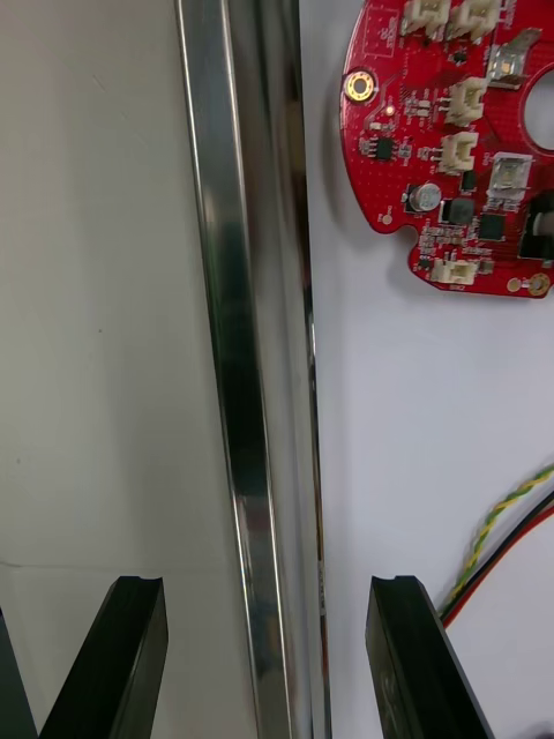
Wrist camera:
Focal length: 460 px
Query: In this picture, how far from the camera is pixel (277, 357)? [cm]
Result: 11.6
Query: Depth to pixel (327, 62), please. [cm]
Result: 11.6
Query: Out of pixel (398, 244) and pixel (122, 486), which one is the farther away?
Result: pixel (122, 486)
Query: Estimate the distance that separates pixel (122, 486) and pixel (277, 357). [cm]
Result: 8.5
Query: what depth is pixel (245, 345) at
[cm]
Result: 10.7
